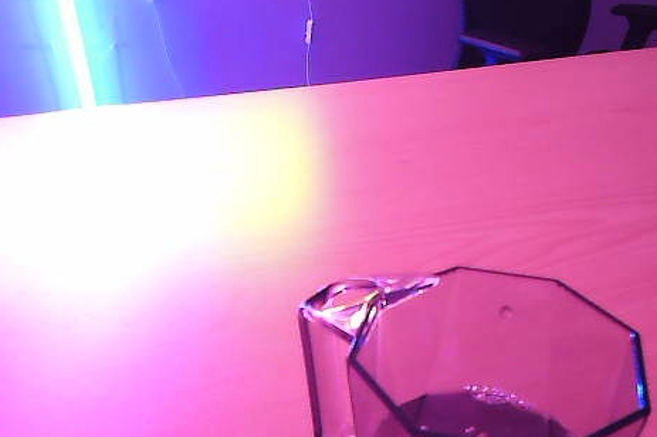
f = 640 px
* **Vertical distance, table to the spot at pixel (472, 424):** 4.5 cm
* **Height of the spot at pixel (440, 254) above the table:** 0.0 cm
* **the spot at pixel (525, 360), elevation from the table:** 7.4 cm
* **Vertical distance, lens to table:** 21.4 cm
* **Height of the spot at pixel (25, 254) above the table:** 0.0 cm
